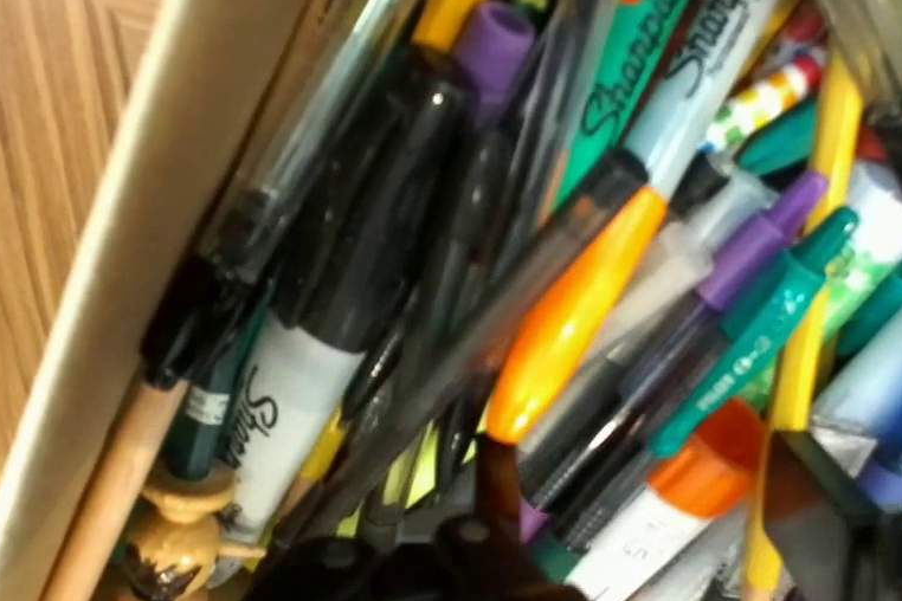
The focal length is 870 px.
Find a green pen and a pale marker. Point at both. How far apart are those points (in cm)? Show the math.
Green pen: at (753, 338), depth ≈ 16.1 cm
Pale marker: at (700, 77), depth ≈ 14.5 cm
Difference across the image ≈ 4.5 cm
Depth difference = 16.1 - 14.5 = 1.6 cm
Straight-line distance = √(difference across the image² + depth difference²) = √(4.5² + 1.6²) = 4.8 cm
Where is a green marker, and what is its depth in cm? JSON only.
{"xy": [631, 71], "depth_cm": 14.2}
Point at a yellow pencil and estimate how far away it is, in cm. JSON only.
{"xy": [794, 375], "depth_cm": 16.5}
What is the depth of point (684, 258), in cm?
15.9
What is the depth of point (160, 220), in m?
0.108
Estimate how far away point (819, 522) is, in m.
0.142
